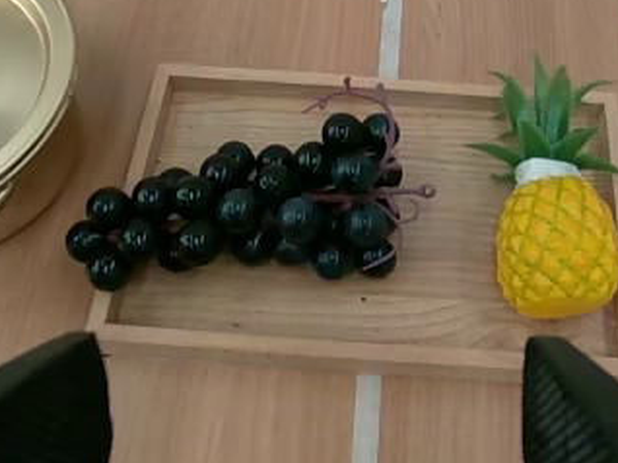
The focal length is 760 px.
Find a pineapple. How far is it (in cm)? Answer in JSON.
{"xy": [560, 253], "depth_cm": 33.1}
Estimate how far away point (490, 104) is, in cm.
42.7
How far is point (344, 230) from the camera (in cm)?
36.3
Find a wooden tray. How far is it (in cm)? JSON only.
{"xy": [440, 318], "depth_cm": 37.4}
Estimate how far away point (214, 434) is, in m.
0.351
